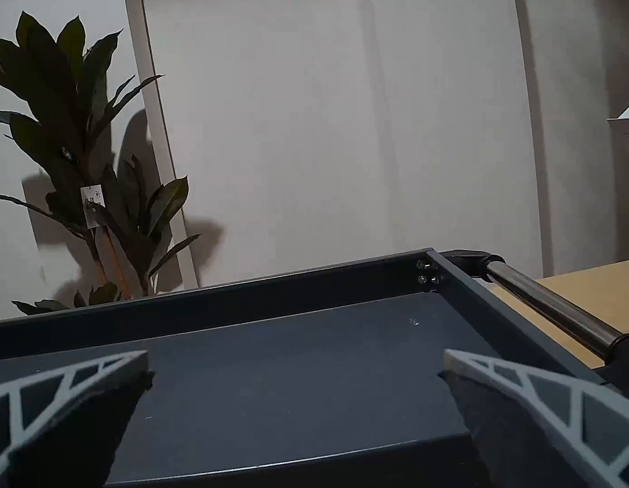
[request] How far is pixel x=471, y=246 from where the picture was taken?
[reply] Around 158.0 cm
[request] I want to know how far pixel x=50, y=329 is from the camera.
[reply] Around 56.7 cm
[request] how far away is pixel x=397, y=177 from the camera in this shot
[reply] Around 151.9 cm
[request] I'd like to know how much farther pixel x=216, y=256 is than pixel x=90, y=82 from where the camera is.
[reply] Around 54.3 cm
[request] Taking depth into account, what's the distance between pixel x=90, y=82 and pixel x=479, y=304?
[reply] Around 123.1 cm
